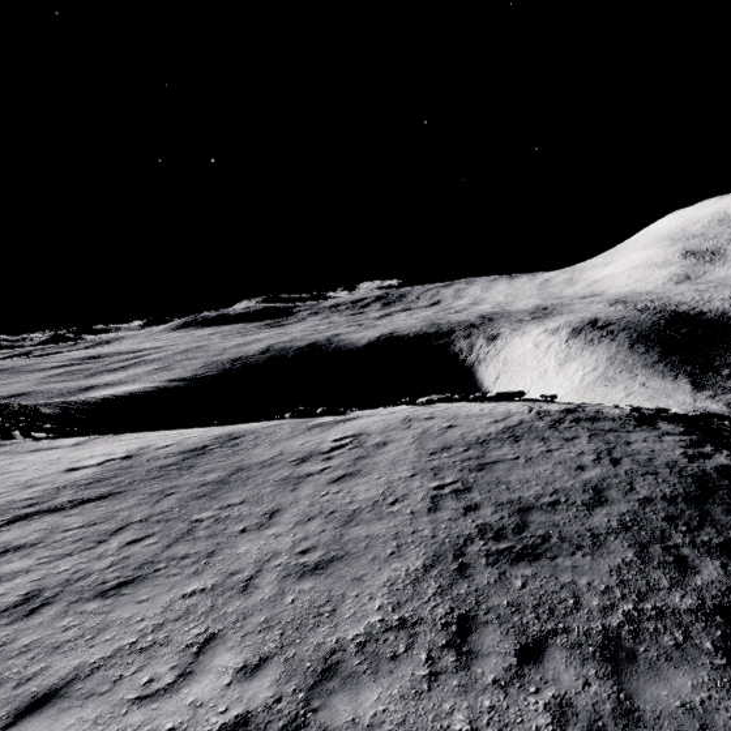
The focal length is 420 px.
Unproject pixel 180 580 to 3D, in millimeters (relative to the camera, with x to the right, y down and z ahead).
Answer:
(-3710, 4368, 8625)

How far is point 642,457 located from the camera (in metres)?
12.1

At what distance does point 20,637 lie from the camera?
25.1 ft

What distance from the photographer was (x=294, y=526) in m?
10.1

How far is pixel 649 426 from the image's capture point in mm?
15702

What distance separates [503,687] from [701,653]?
116 inches

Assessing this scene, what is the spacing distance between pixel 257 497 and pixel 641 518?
9.66 metres

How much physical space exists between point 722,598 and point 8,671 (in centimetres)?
1161

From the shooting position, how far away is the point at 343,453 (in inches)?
575

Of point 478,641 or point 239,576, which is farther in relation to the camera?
point 239,576

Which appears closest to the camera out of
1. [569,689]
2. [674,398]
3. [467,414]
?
[569,689]

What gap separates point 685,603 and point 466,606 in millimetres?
3571

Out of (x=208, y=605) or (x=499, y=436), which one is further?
(x=499, y=436)

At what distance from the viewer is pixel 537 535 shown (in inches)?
343

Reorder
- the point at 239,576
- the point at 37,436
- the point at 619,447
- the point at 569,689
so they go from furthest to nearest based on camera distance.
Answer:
the point at 37,436 → the point at 619,447 → the point at 239,576 → the point at 569,689

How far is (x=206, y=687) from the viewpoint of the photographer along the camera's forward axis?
19.8ft

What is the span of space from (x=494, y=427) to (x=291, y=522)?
28.8ft

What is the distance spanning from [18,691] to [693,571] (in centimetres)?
1122

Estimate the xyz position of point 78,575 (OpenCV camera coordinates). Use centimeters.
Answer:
(-619, 457, 936)

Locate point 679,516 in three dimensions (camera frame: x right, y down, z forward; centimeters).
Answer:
(705, 341, 901)

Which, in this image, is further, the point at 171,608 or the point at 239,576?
the point at 239,576

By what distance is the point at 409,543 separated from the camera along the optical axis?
28.9ft

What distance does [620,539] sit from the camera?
837 centimetres
